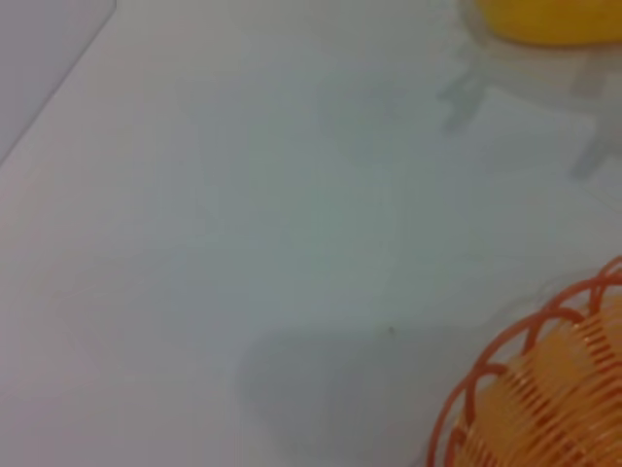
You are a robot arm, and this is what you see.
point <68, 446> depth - 266 millimeters.
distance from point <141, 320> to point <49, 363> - 49 millimeters.
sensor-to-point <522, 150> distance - 312 millimeters.
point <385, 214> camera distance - 306 millimeters.
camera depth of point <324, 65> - 389 millimeters.
